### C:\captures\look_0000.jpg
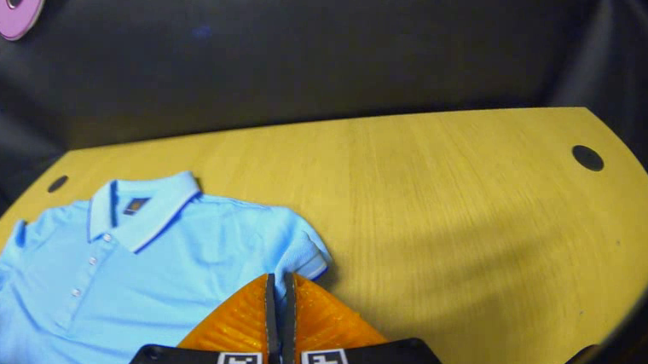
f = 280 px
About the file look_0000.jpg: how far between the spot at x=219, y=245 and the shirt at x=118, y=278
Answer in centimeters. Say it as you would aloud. eleven centimetres
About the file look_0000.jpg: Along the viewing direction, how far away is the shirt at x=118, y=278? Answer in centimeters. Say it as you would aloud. nineteen centimetres
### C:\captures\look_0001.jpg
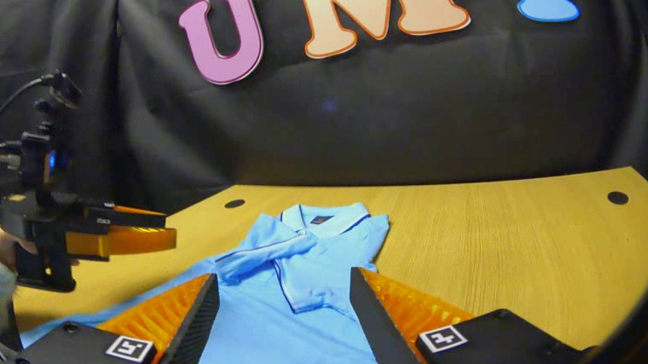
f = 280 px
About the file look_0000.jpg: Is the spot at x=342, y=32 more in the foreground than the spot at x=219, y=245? no
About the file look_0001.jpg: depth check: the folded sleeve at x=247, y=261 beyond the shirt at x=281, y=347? yes
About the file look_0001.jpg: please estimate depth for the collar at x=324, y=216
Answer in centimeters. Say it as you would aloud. fifty centimetres
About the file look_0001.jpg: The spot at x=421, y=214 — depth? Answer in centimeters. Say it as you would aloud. forty-five centimetres
